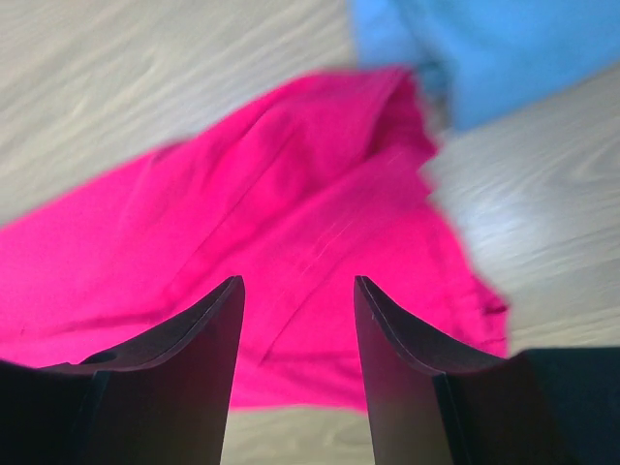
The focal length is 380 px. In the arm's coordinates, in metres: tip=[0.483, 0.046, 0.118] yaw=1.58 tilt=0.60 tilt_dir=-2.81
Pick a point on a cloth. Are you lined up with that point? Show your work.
Cloth: pixel (297, 196)
Where the gripper would land if lowered vertically: (335, 219)
Offset right in the picture ≈ -0.023 m
Offset up in the picture ≈ 0.015 m
Picture right, in the arm's axes = (cos(yaw), sin(yaw)) = (cos(1.58), sin(1.58)) = (-0.009, 1.000)
Picture up, in the arm's axes = (-sin(yaw), cos(yaw)) = (-1.000, -0.009)
Move = offset right × picture right + offset up × picture up = -0.023 × (-0.009, 1.000) + 0.015 × (-1.000, -0.009) = (-0.015, -0.023) m
Goal = tip + move = (0.483, 0.046) + (-0.015, -0.023) = (0.468, 0.023) m
Distance to move = √((-0.015)² + (-0.023)²) = 0.027 m
Lined up (within 0.02 m)? 0.027 ≥ 0.02, so no
